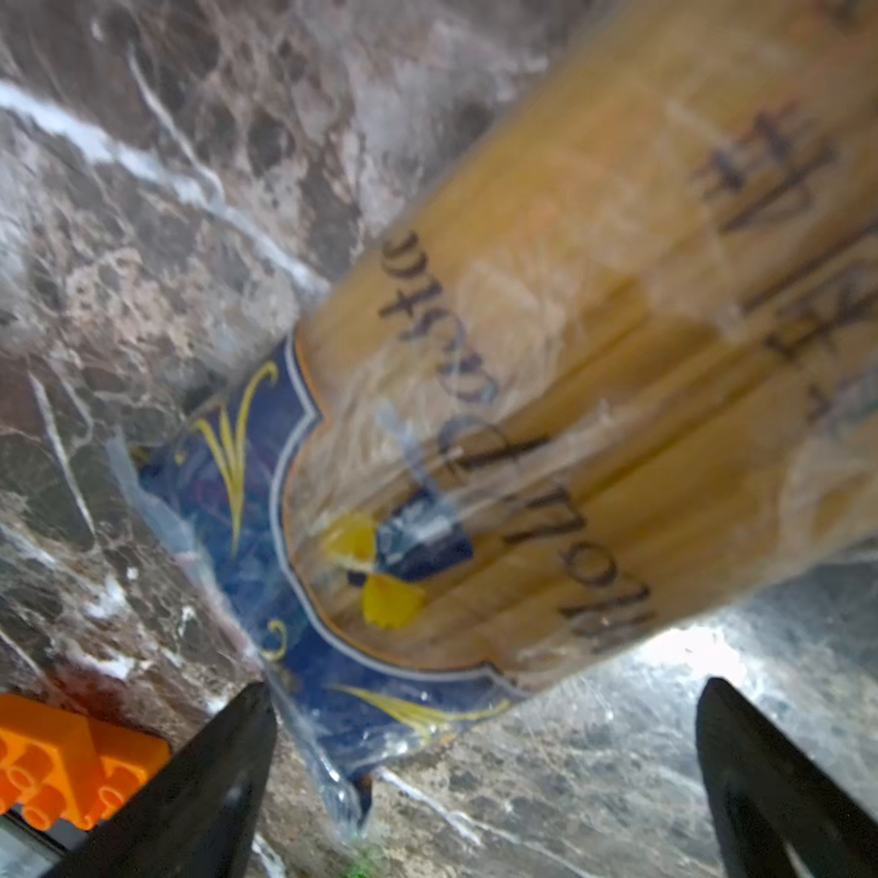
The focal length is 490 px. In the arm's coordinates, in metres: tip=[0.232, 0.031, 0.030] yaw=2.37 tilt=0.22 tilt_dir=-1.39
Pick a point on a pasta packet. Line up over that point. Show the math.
Pasta packet: pixel (631, 380)
Going straight down, the gripper lands at: (500, 627)
Offset right in the picture ≈ 0.021 m
Offset up in the picture ≈ 0.065 m
Picture right, in the arm's axes = (cos(yaw), sin(yaw)) = (cos(2.37), sin(2.37)) = (-0.717, 0.697)
Picture up, in the arm's axes = (-sin(yaw), cos(yaw)) = (-0.697, -0.717)
Move = offset right × picture right + offset up × picture up = 0.021 × (-0.717, 0.697) + 0.065 × (-0.697, -0.717) = (-0.060, -0.032) m
Target = tip + move = (0.232, 0.031) + (-0.060, -0.032) = (0.172, -0.001) m
Length of the move = √((-0.060)² + (-0.032)²) = 0.068 m
Lined up already (within 0.02 m)? 0.068 ≥ 0.02, so no
